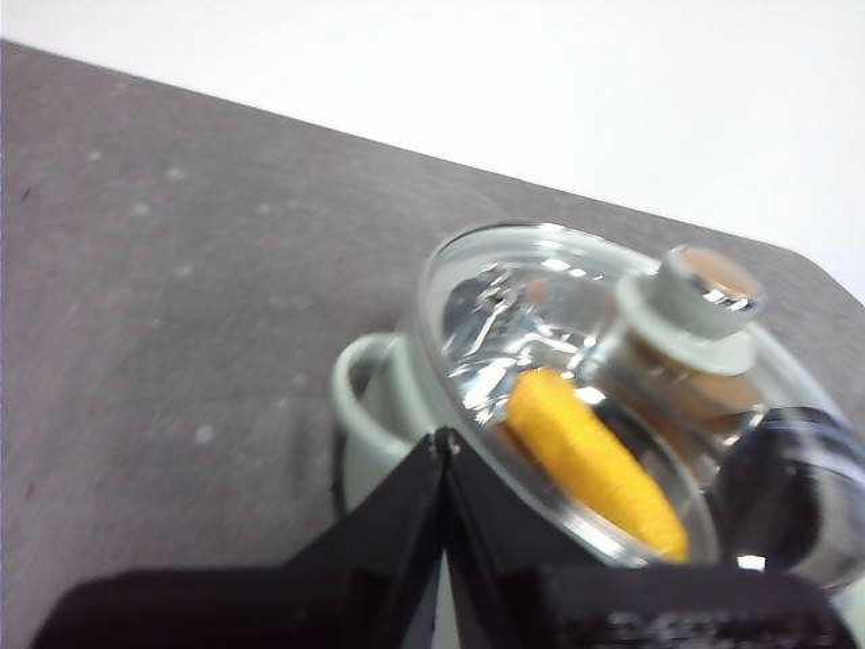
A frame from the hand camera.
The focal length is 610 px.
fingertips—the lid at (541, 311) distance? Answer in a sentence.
I'd put it at 264 mm.
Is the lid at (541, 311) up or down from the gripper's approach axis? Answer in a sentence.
It's down.
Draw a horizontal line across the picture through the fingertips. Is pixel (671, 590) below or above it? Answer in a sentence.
Pixel (671, 590) appears below the fingertips in the picture.
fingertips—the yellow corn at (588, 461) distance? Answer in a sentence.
I'd put it at 210 mm.
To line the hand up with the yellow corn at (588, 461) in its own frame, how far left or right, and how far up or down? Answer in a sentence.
Move 77 mm right and 109 mm down.
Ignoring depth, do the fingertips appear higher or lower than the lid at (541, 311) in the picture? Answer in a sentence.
The fingertips are lower in the picture.
